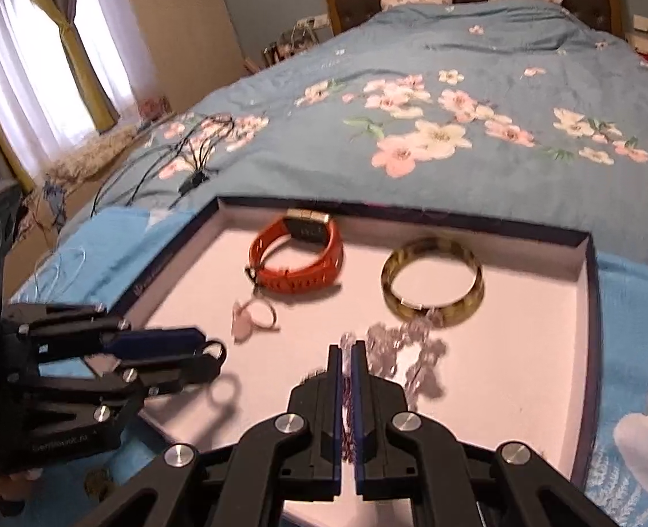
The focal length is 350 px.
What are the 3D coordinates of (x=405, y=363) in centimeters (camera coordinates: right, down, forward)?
(4.2, 5.2, 17.4)

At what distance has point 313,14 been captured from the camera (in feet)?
6.62

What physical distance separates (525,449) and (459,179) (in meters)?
0.38

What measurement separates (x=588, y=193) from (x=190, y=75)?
2.66 meters

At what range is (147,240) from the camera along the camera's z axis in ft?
1.11

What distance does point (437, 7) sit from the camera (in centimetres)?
137.5

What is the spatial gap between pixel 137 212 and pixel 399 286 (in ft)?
1.20

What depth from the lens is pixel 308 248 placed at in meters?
0.26

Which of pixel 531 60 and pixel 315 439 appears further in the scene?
pixel 531 60

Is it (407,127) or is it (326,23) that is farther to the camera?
(326,23)

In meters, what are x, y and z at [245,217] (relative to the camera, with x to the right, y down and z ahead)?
(-0.068, -0.040, 0.301)

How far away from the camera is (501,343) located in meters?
0.17

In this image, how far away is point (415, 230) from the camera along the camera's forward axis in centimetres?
22.4

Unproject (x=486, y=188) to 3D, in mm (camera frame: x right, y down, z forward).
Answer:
(186, -87, 367)

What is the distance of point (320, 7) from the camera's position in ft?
6.40

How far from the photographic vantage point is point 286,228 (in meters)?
0.27

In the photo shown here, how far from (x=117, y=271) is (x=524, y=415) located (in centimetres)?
36.6

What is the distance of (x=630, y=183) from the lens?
33.1cm

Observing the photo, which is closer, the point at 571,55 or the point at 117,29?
the point at 571,55

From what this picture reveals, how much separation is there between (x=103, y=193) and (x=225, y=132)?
39.8 centimetres

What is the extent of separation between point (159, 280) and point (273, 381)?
0.14 m

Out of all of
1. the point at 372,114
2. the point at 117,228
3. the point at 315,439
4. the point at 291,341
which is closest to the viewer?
the point at 315,439

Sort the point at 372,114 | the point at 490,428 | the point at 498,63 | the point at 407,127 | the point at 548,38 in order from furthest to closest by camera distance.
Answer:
the point at 548,38 > the point at 498,63 > the point at 372,114 > the point at 407,127 > the point at 490,428
